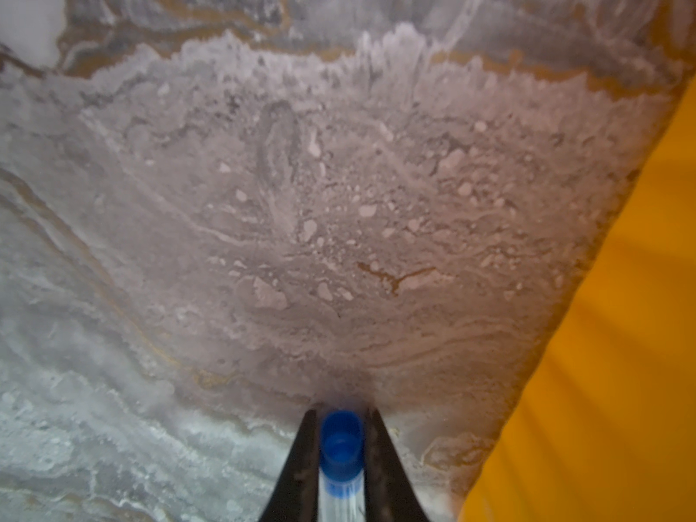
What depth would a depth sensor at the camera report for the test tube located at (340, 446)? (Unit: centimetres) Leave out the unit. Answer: 8.8
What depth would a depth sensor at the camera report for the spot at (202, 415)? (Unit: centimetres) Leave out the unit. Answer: 9.5
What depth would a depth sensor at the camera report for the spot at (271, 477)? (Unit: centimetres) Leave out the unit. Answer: 10.6
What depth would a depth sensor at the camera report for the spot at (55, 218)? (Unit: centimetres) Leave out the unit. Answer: 7.1
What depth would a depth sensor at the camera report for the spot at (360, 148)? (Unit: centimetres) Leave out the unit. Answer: 6.8
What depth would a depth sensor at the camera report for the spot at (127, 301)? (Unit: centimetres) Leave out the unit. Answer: 8.0
